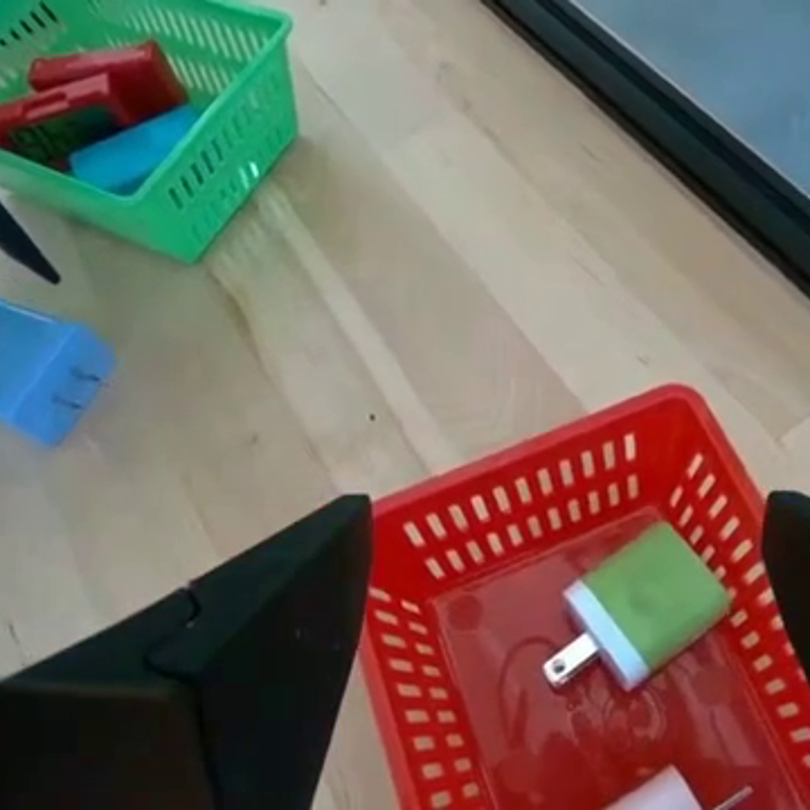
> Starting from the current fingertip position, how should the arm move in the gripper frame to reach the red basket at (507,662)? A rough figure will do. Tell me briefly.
Move the gripper 1 cm left, 11 cm down and 10 cm forward.
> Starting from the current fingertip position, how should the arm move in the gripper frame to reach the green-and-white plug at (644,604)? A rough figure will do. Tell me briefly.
Move the gripper 3 cm right, 7 cm down and 8 cm forward.
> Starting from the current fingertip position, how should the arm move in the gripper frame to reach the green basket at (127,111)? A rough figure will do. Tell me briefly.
Move the gripper 19 cm left, 6 cm up and 28 cm forward.
